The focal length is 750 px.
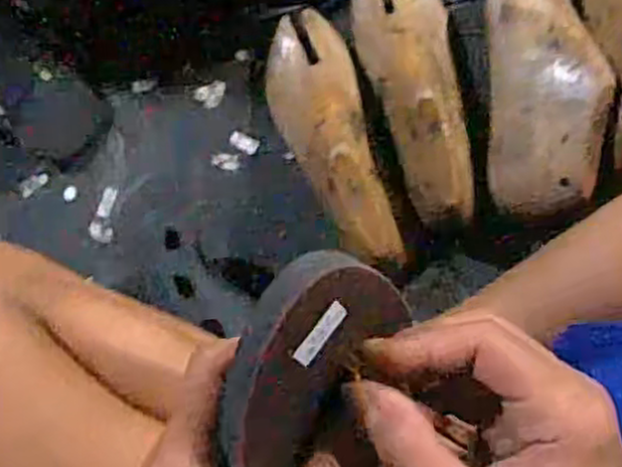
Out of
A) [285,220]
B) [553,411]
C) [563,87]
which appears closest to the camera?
[553,411]

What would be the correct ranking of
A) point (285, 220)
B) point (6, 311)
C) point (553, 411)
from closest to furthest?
point (553, 411), point (6, 311), point (285, 220)

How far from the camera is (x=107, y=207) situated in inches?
25.48

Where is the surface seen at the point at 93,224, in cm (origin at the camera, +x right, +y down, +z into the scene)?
(-18.3, -0.9, 64.7)

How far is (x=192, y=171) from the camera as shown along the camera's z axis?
640 millimetres

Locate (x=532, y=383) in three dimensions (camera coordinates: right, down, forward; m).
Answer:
(0.076, 0.051, 0.255)

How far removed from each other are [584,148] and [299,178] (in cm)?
22.9

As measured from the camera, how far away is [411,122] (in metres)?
0.545

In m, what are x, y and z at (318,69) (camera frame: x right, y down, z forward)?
(0.006, -0.134, 0.605)

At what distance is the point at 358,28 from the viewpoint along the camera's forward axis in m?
0.610

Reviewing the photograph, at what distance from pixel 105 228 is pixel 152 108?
10.8 cm

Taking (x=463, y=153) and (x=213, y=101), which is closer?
(x=463, y=153)

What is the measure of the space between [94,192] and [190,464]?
1.373 ft

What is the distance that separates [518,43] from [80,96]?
366 mm

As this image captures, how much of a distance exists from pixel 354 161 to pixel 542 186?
0.465 feet

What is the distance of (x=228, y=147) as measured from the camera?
640 millimetres

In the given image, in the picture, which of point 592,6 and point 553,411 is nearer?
point 553,411

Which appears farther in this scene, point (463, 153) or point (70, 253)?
point (70, 253)

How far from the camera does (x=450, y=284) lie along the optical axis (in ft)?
1.810

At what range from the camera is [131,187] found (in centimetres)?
64.5

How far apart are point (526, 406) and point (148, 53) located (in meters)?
0.483

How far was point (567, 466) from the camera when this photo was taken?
25.1cm

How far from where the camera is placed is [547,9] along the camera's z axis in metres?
0.544
